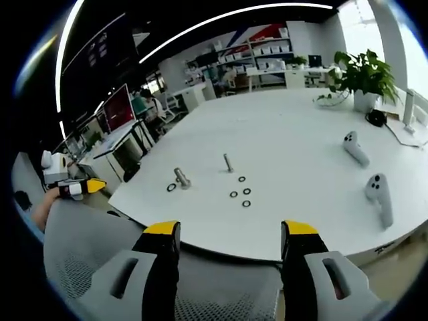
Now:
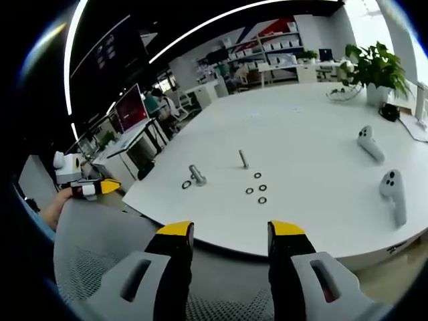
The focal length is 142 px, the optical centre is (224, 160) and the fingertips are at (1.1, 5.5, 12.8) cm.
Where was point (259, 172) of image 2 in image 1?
[244, 176]
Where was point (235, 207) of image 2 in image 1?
[220, 210]
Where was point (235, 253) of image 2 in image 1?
[221, 256]
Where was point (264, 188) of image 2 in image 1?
[248, 191]
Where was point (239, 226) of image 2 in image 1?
[223, 229]
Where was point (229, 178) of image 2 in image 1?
[213, 181]
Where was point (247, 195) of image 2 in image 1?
[231, 199]
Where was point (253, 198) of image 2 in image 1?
[237, 201]
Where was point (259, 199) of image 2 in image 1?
[243, 202]
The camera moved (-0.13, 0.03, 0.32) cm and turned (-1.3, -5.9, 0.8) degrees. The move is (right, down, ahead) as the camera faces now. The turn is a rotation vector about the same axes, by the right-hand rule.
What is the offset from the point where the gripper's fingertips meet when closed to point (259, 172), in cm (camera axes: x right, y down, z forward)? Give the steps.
Same point in image 1: (244, 176)
Lens distortion: small
Corrected for the turn = (244, 176) rotated by (1.3, 5.9, -0.8) degrees = (259, 173)
Parallax in y = 173 - 172 = 1 px, too small to triangulate
Depth ≈ 36.8 cm
Right of the camera ≈ 9.4 cm
Down from the camera ≈ 3.3 cm
Offset = (right, down, depth) - fingertips = (9.4, 3.3, 36.8) - (1.1, 5.5, 12.8) = (8.3, -2.2, 24.0) cm
If I closed now, would that point be between the fingertips? no
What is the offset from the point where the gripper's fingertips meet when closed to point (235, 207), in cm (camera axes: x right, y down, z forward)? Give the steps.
Same point in image 1: (220, 210)
Lens distortion: small
Corrected for the turn = (220, 210) rotated by (1.3, 5.9, -0.8) degrees = (235, 206)
Parallax in y = 206 - 207 = -1 px, too small to triangulate
Depth ≈ 31.3 cm
Right of the camera ≈ 2.6 cm
Down from the camera ≈ 10.9 cm
Offset = (right, down, depth) - fingertips = (2.6, 10.9, 31.3) - (1.1, 5.5, 12.8) = (1.5, 5.4, 18.5) cm
If I closed now, would that point be between the fingertips? no
